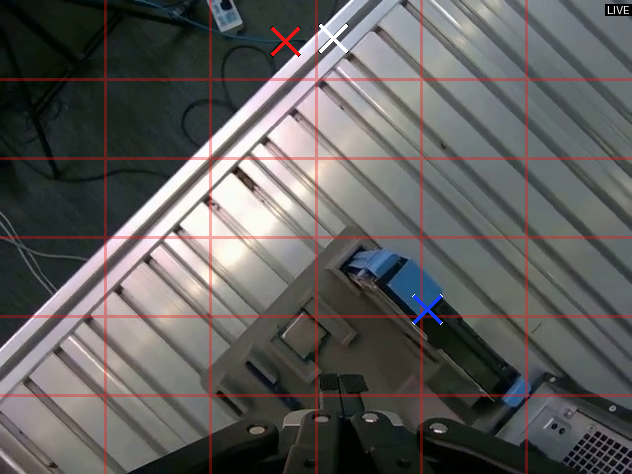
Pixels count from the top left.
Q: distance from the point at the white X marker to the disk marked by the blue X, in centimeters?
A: 29.5 cm
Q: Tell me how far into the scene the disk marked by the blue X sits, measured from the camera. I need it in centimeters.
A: 22.3 cm
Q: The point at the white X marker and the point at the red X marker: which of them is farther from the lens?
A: the point at the red X marker
